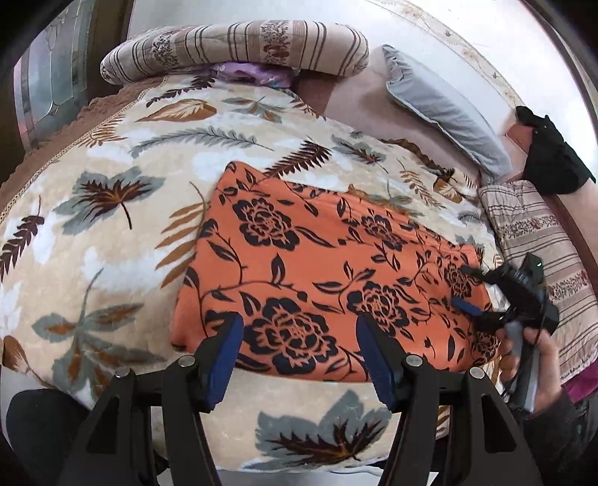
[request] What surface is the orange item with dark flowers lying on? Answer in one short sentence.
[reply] It is lying on a cream-coloured blanket with a leaf print.
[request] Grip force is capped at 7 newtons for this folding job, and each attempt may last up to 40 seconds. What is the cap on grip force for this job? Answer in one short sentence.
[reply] The grip force is capped at 7 newtons.
[request] depth of the leaf-print blanket at <112, 239>
Measure in centimeters. Format: JSON
[reply] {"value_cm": 18.8}
[request] By what amount is the spot at <478, 231> deeper than the spot at <257, 286>, in centimeters? Format: JSON
[reply] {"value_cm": 34.2}
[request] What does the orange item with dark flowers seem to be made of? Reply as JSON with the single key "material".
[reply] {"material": "fabric"}
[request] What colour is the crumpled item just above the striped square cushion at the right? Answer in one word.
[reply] Black
